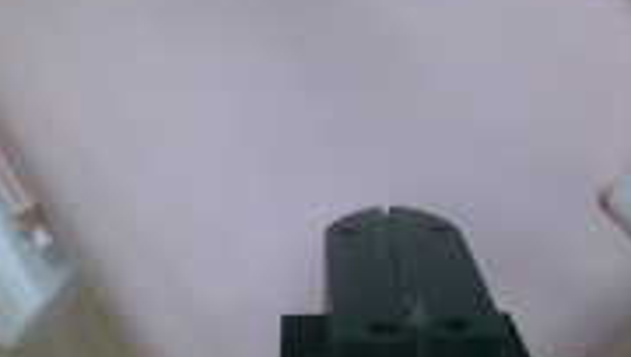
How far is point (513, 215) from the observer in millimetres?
106

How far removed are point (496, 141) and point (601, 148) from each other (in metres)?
0.015

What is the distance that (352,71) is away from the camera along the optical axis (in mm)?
133

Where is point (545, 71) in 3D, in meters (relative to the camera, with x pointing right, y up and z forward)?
(0.037, 0.017, 0.124)

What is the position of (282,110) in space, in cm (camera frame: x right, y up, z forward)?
(-0.6, 1.1, 12.8)

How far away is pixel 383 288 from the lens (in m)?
0.085

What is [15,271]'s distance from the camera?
0.177 meters

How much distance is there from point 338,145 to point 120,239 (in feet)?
0.120

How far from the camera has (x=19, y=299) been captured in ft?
0.577

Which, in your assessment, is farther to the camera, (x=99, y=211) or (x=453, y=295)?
(x=99, y=211)

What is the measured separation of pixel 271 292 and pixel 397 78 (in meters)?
0.046

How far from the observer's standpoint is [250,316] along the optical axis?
0.328 ft

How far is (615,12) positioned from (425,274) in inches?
2.81

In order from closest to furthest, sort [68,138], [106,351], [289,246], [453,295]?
[453,295] < [289,246] < [68,138] < [106,351]

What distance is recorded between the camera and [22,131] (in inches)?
5.21

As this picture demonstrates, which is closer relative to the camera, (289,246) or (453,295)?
(453,295)

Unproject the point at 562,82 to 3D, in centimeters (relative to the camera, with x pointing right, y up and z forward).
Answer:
(3.9, 1.5, 12.1)

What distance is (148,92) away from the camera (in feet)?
0.441

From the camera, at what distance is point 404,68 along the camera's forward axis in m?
0.131

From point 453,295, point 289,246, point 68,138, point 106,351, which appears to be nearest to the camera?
point 453,295

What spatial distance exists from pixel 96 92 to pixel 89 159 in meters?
0.016

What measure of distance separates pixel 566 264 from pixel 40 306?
0.121 metres

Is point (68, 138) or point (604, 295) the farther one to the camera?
point (68, 138)
